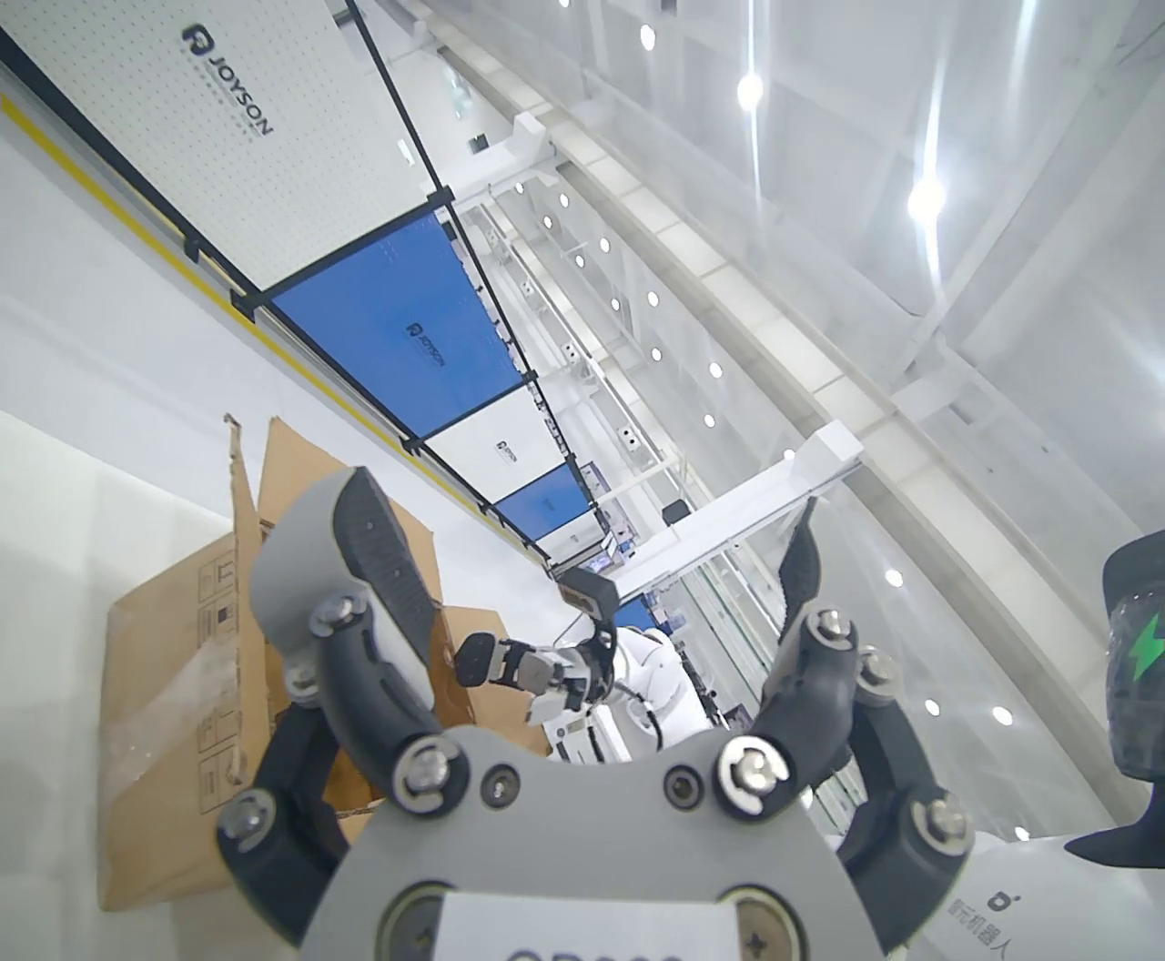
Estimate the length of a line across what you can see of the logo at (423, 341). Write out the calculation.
Actual size ≈ 34.8 cm
Endpoints: (410, 324), (442, 366)
Size in pixels = √((442 − 410)² + (366 − 324)²) = 53 px
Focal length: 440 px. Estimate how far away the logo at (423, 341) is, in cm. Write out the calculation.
Distance = focal length × actual size / size in pixels = 440 × 34.8 / 53 = 288.9 cm
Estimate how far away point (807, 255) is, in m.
6.762
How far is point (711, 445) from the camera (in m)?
10.091
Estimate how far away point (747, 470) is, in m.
9.759
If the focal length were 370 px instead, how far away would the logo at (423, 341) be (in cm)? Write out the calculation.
Distance = focal length × actual size / size in pixels = 370 × 34.8 / 53 = 242.9 cm
